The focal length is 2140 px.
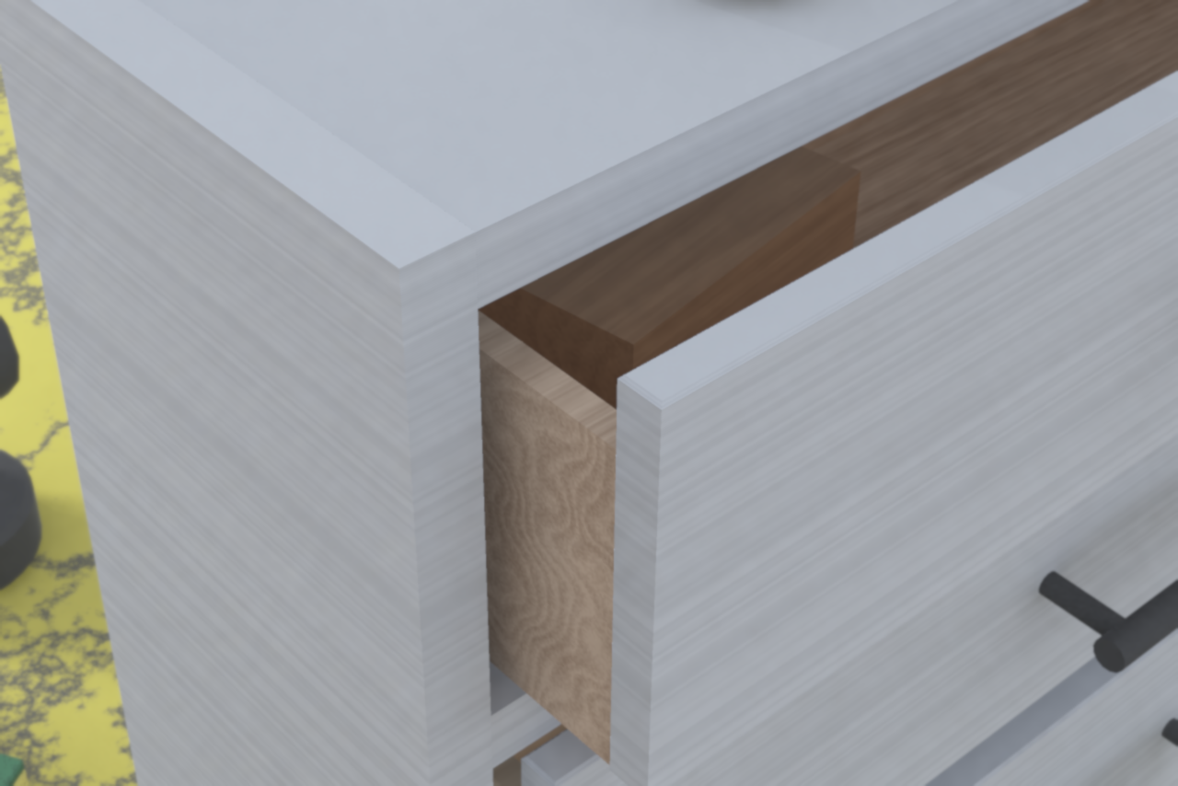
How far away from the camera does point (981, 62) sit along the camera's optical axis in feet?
2.28

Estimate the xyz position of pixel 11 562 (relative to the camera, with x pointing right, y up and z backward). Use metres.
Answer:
(-0.293, -0.086, -1.086)

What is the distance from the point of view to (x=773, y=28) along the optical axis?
45.5cm

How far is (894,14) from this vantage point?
461mm

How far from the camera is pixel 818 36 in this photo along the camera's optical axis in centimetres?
45.3

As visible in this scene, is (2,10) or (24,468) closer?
(2,10)

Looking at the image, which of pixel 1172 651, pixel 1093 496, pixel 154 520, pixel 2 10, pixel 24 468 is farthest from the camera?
pixel 24 468

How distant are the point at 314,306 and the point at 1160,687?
412mm

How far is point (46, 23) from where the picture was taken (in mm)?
460

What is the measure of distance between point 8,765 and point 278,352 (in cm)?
58.8

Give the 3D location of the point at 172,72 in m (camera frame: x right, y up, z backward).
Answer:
(-0.085, 0.066, -0.439)

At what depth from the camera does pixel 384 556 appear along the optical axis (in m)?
0.44

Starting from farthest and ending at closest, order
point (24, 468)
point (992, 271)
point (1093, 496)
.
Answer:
point (24, 468)
point (1093, 496)
point (992, 271)

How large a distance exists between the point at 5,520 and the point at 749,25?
0.72 metres

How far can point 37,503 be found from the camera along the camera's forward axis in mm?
1115

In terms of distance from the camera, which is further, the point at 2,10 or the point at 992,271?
the point at 2,10

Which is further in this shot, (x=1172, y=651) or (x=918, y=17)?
(x=1172, y=651)

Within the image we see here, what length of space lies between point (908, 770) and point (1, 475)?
63.5 cm

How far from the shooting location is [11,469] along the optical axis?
43.82 inches

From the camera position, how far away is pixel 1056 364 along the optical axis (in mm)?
487

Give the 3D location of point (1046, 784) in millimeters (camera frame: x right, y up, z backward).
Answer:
(150, -128, -699)

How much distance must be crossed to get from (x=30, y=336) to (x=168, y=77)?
85.7 cm

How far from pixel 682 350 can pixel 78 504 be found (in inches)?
31.54
